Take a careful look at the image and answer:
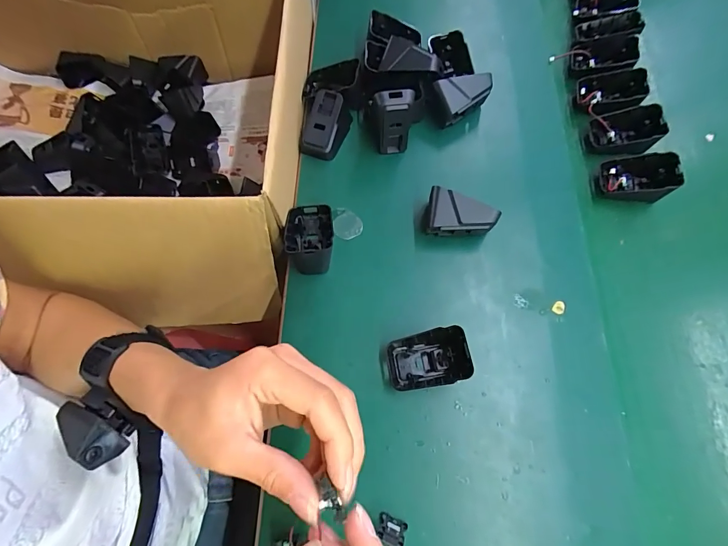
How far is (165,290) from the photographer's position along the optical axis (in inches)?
15.03

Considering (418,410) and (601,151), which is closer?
(418,410)

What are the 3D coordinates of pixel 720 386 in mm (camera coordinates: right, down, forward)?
(322, 102, 346)

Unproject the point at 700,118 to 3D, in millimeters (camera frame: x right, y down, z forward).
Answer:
(408, -187, 464)

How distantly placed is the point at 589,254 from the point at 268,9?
1.668 ft

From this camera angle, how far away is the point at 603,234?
1.302ft

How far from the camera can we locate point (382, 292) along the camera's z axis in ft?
1.223

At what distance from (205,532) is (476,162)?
479 millimetres

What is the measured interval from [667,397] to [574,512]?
0.135 meters

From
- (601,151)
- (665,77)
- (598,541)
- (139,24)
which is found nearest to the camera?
(598,541)

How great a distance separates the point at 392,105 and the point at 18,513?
17.10 inches

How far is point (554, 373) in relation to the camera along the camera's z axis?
0.342 metres

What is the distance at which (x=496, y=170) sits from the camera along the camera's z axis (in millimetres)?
424

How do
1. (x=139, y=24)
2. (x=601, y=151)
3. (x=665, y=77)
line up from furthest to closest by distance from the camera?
1. (x=139, y=24)
2. (x=665, y=77)
3. (x=601, y=151)

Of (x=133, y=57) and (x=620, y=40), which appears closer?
(x=620, y=40)

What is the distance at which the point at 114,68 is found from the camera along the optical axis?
60.4cm

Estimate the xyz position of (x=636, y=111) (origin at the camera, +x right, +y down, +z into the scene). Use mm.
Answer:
(298, -176, 418)

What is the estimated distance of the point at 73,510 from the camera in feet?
0.961

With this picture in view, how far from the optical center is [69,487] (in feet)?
0.989

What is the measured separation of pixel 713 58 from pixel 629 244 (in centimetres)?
33.2

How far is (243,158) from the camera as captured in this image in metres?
0.592

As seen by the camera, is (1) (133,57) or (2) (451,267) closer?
(2) (451,267)

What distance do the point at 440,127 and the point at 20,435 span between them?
47.9 centimetres
